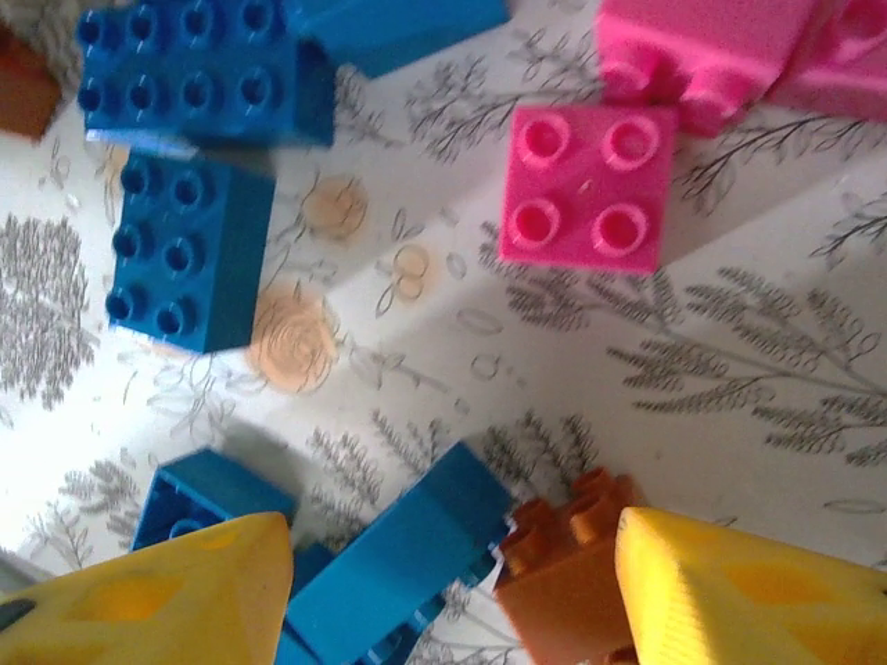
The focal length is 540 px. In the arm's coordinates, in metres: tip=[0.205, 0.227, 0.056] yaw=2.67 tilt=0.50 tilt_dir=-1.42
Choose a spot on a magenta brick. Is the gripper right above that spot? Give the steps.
Magenta brick: at (589, 166)
Going straight down, the gripper lands at: (486, 494)
Gap right in the image ≈ 0.021 m
Gap up in the image ≈ 0.066 m
Image right, in the arm's axes = (cos(yaw), sin(yaw)) = (cos(2.67), sin(2.67)) = (-0.891, 0.454)
Image up, in the arm's axes = (-sin(yaw), cos(yaw)) = (-0.454, -0.891)
Move = gap right × image right + gap up × image up = 0.021 × (-0.891, 0.454) + 0.066 × (-0.454, -0.891) = (-0.049, -0.049) m
Target = tip + move = (0.205, 0.227) + (-0.049, -0.049) = (0.156, 0.178) m
Length of the move = √((-0.049)² + (-0.049)²) = 0.069 m
Lined up (within 0.02 m)? 0.069 ≥ 0.02, so no
